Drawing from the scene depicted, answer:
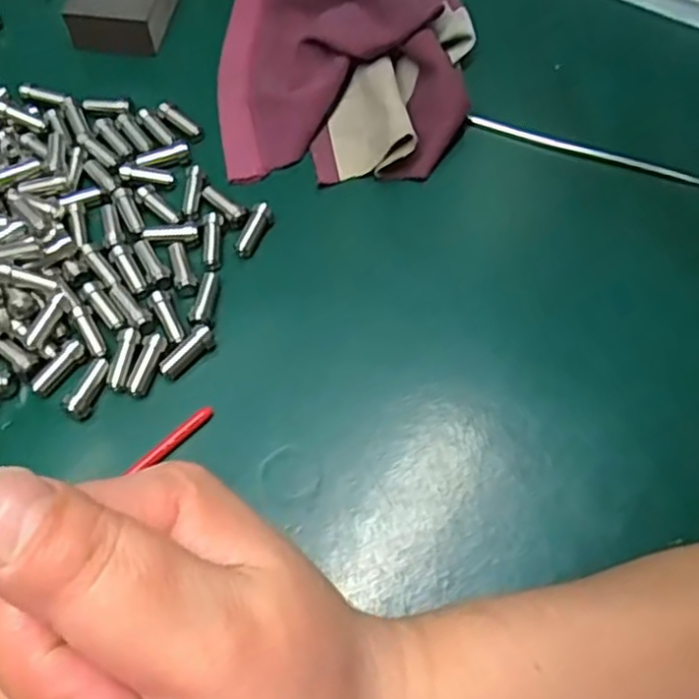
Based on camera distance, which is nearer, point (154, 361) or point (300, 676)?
point (300, 676)

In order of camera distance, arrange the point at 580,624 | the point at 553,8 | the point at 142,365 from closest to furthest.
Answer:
the point at 580,624, the point at 142,365, the point at 553,8

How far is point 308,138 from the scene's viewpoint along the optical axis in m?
0.373

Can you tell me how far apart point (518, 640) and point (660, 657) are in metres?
0.043

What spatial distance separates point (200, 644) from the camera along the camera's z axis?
0.129 meters

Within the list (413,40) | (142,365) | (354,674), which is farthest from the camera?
(413,40)

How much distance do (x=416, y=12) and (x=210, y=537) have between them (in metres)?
0.310

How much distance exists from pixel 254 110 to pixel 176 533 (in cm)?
28.9

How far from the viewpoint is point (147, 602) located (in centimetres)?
12.5

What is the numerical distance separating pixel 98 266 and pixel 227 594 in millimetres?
233

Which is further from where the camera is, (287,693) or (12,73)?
(12,73)

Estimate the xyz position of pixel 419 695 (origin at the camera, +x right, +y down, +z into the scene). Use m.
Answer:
(0.016, 0.078, 0.166)

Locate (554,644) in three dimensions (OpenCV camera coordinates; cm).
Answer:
(5.1, 7.4, 18.6)

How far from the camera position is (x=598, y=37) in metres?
0.437

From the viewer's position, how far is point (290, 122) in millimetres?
376

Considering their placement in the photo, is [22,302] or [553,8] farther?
[553,8]

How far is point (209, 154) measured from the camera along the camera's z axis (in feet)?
1.223

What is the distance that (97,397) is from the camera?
1.010 ft

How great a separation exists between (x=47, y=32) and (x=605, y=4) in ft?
1.097

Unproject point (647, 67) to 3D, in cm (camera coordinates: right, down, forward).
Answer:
(17.1, -16.3, 42.3)

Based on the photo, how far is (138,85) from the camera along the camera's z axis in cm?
40.2

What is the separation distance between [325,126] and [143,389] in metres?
0.173

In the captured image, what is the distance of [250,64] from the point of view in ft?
1.304
